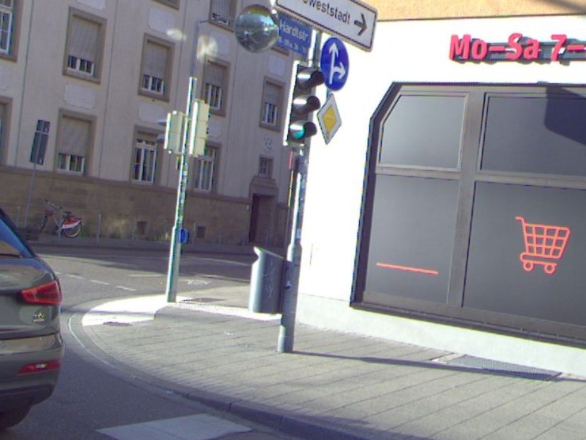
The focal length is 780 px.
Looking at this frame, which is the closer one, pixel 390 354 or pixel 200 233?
pixel 390 354

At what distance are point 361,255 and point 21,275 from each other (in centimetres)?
665

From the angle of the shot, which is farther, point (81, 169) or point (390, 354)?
point (81, 169)

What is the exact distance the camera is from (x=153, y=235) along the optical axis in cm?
3112

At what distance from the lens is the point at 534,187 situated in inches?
362

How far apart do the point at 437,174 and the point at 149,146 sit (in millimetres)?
22521

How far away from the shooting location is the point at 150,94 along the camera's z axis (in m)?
30.9

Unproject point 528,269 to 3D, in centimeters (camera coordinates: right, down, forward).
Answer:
(284, 57, 913)

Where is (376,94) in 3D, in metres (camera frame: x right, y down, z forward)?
(1.14, -1.61, 10.45)

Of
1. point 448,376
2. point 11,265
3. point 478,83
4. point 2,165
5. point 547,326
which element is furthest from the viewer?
point 2,165

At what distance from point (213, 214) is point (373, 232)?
23657 mm

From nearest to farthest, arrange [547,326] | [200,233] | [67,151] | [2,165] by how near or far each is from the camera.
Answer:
1. [547,326]
2. [2,165]
3. [67,151]
4. [200,233]

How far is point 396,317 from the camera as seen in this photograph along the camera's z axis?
33.1 ft

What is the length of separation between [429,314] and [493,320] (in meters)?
0.85

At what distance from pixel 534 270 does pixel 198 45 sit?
25.1 metres

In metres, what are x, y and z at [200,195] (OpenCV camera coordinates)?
(-3.79, -0.99, 33.20)

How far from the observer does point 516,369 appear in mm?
8848

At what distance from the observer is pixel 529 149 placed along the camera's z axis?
9.27m

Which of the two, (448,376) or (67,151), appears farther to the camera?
(67,151)

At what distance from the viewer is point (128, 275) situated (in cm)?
1731

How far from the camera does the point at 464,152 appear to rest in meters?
9.72

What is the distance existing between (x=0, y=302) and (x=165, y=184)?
27.7 metres

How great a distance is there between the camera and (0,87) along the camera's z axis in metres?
25.7
